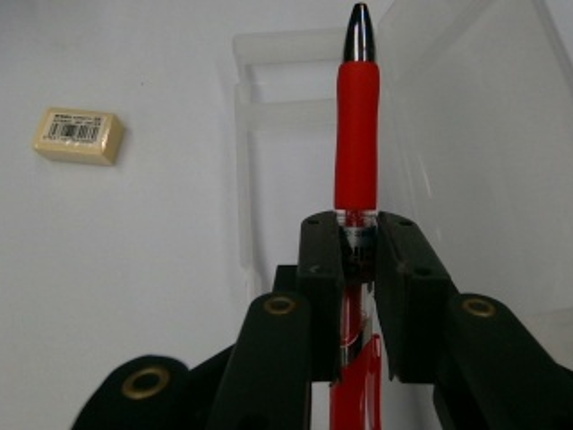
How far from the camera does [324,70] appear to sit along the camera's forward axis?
20.2cm

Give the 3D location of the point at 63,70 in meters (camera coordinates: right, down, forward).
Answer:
(-0.115, -0.075, 0.210)

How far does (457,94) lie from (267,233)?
0.352 feet

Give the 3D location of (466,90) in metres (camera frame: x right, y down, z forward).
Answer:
(0.081, -0.056, 0.169)

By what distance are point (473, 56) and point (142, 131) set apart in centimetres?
16.0

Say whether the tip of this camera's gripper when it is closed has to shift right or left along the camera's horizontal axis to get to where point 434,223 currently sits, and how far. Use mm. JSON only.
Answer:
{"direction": "right", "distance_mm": 49}

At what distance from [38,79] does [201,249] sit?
12.9 cm

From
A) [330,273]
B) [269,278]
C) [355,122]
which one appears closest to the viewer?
[330,273]

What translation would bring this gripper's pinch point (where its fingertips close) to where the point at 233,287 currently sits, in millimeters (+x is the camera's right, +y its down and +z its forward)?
(-39, 22, 54)

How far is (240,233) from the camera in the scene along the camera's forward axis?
172mm

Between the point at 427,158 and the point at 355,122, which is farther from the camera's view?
the point at 427,158

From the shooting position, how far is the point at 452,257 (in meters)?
0.161

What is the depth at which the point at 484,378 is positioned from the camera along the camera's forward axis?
0.051 metres

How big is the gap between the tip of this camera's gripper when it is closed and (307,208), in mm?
66

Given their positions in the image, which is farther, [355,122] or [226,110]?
[226,110]

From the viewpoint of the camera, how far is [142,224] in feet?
0.584

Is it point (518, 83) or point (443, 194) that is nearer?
point (518, 83)

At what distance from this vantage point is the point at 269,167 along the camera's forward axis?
7.25 inches

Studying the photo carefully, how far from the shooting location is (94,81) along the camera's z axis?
0.206 metres

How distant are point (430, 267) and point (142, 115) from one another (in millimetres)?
170

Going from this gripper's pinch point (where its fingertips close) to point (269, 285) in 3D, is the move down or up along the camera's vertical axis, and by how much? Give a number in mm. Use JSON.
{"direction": "down", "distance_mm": 21}

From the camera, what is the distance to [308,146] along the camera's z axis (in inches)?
7.36

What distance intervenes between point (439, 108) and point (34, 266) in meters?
0.194

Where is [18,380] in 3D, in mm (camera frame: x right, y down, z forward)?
(-104, 65, 158)

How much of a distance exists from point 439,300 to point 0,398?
17.2cm

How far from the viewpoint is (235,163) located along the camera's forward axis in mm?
186

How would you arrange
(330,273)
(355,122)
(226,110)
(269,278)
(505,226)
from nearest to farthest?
(330,273) < (355,122) < (505,226) < (269,278) < (226,110)
